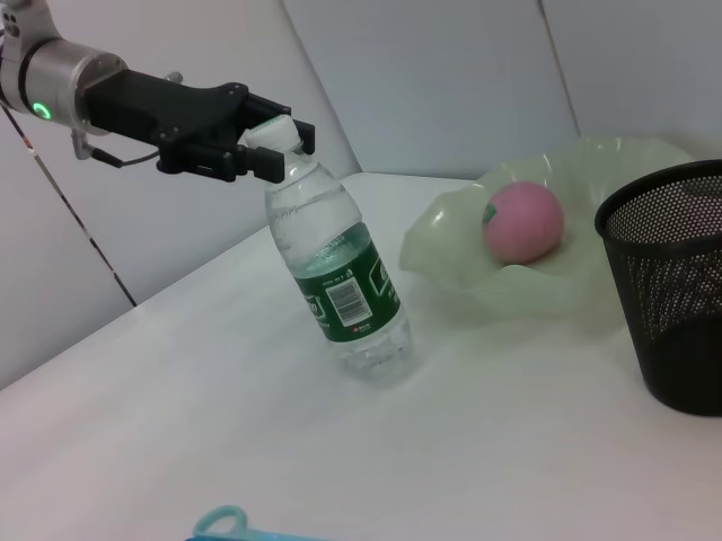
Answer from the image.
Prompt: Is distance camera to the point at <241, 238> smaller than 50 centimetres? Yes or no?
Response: No

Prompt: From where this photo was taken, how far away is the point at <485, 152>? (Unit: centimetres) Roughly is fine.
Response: 74 centimetres

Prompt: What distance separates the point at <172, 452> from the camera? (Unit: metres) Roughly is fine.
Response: 0.53 metres

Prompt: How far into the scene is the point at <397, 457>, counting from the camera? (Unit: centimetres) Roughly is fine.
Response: 42 centimetres

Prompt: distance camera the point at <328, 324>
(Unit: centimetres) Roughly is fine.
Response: 47 centimetres

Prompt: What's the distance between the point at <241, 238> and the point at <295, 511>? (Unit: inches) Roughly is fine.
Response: 23 inches

